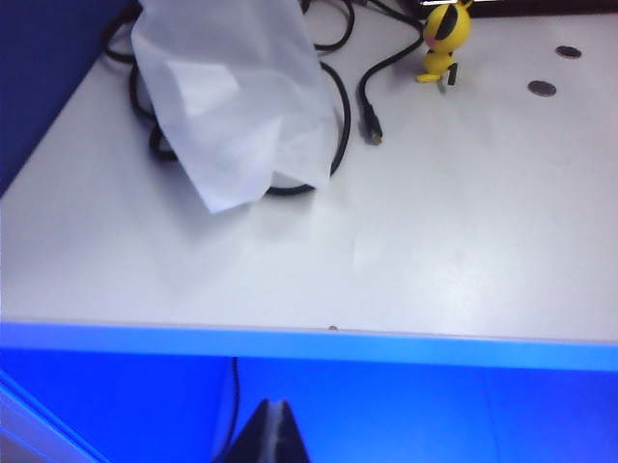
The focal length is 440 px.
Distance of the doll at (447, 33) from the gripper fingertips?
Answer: roughly 262 millimeters
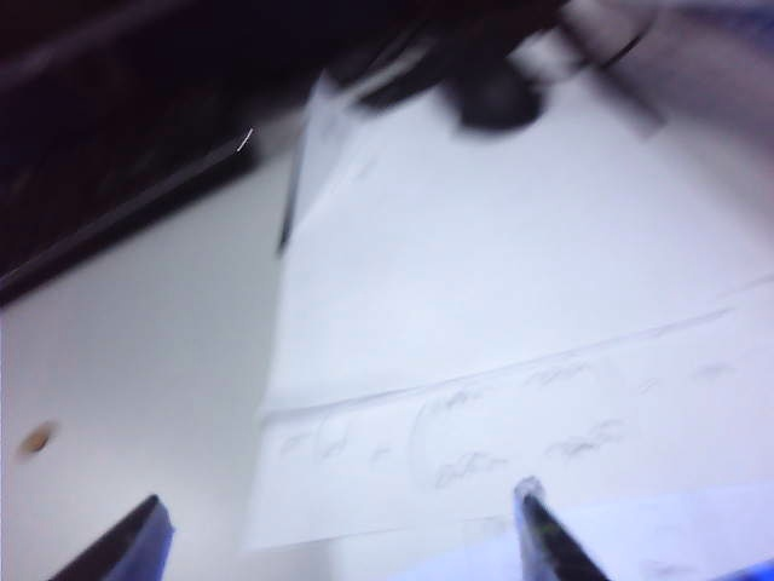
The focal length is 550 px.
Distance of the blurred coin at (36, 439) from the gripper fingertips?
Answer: roughly 308 millimeters
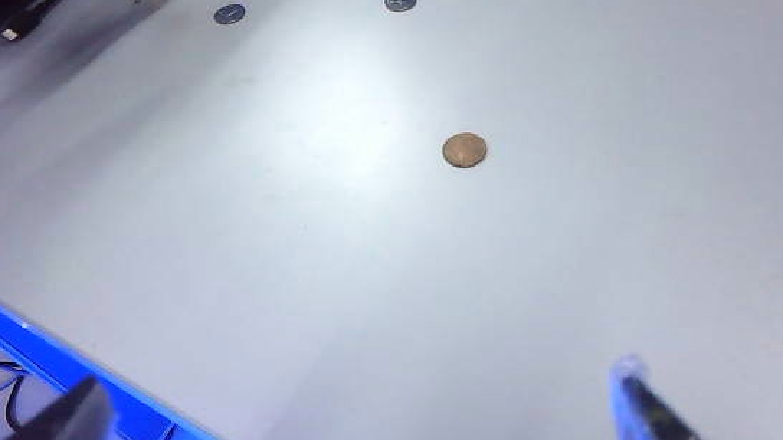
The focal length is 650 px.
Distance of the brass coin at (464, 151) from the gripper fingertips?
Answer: roughly 205 millimeters
